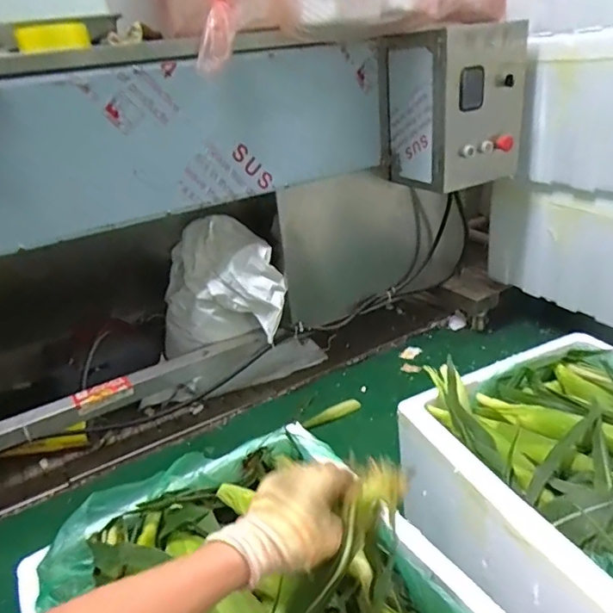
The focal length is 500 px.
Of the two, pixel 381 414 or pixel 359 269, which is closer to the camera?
pixel 381 414

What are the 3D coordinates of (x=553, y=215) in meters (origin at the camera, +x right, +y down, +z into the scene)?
(0.667, -0.245, 1.358)

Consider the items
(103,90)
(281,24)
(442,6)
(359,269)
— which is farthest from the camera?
(359,269)

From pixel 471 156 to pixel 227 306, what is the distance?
69.6 cm

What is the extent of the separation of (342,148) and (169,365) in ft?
2.276

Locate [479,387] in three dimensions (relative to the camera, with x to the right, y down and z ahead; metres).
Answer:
(0.314, 0.148, 0.913)

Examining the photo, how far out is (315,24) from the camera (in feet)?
3.418

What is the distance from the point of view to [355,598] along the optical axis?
57.6cm

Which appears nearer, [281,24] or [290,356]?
[281,24]

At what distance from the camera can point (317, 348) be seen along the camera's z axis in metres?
1.562

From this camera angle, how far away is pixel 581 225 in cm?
130.5

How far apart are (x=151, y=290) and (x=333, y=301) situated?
1.660 feet

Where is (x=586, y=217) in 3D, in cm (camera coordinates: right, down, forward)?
(71.5, -22.7, 128.2)

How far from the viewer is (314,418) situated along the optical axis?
1284 millimetres

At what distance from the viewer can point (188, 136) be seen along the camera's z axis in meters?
1.057

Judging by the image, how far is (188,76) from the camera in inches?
39.41

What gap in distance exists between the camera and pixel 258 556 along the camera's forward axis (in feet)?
1.369

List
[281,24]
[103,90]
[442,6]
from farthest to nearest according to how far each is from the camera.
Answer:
[442,6] → [281,24] → [103,90]

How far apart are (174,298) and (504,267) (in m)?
0.986

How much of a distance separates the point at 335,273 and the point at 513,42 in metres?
0.692

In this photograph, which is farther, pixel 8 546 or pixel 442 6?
pixel 442 6

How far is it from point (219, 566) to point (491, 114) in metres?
1.146

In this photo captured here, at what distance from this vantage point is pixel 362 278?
1460mm
